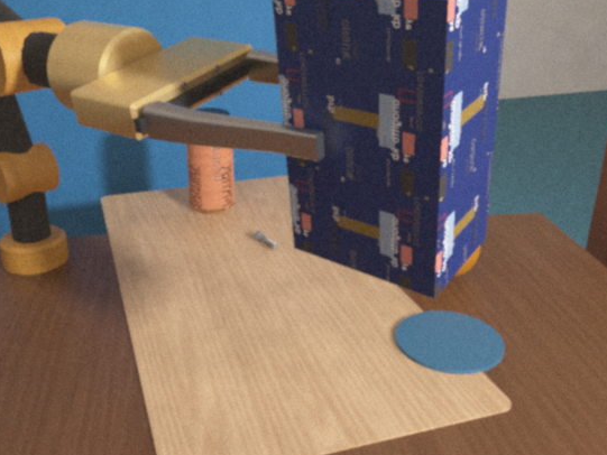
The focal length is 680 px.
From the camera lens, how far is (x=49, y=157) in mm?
736

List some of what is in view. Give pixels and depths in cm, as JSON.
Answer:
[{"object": "box", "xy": [393, 110], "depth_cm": 33.7}, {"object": "coaster", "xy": [449, 342], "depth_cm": 64.0}, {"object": "jar", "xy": [210, 175], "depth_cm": 88.8}]

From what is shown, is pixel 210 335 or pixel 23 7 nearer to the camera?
pixel 210 335

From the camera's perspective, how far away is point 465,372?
60.2cm

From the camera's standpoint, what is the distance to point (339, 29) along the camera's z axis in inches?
13.09

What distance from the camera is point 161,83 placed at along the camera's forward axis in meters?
0.433

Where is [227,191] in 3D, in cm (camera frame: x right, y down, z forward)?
(-10.3, -4.9, 91.0)

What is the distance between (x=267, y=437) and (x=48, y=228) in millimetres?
394

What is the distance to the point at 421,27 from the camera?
0.306 m

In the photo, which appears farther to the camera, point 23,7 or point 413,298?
point 23,7

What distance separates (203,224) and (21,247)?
233mm

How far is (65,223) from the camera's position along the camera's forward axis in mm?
1199

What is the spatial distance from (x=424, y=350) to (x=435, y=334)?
3.0 cm

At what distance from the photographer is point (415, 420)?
1.791ft

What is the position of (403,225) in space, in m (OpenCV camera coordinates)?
(0.054, -0.001, 0.369)

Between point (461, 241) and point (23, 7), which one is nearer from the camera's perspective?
point (461, 241)

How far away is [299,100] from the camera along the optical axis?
0.370 metres

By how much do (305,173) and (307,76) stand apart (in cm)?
6.0
